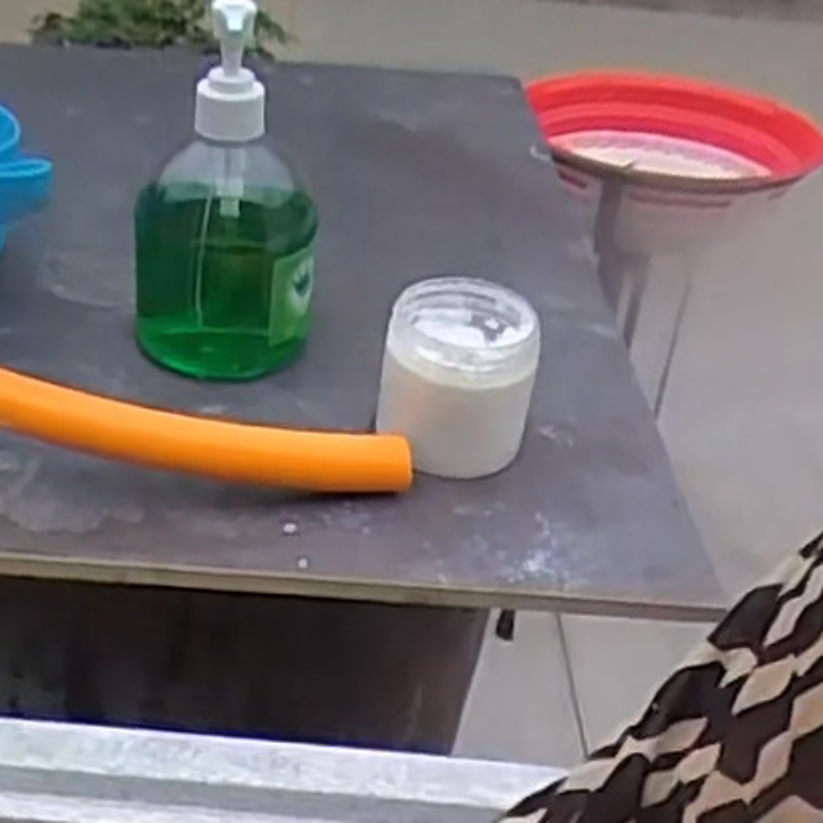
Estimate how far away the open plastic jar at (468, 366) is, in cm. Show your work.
Opposite edges: (460, 276), (460, 480)
Actual size ≈ 8.9 cm
Apparent size = 480 − 276 = 204 px
Focal length ≈ 1200 px
Depth = focal length × actual size / apparent size = 1200 × 8.9 / 204 = 52.4 cm
